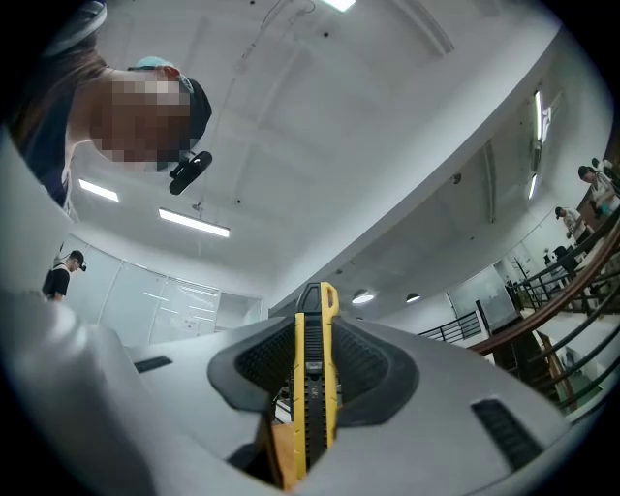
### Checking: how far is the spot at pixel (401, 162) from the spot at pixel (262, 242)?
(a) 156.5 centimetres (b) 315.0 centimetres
b

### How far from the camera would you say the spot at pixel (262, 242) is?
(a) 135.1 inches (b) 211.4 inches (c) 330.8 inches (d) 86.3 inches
a

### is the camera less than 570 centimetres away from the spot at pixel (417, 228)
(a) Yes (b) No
a

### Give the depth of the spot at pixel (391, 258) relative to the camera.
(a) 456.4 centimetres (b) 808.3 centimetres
a

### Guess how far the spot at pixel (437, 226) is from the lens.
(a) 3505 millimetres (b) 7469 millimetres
a

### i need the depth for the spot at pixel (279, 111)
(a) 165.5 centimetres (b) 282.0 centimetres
a

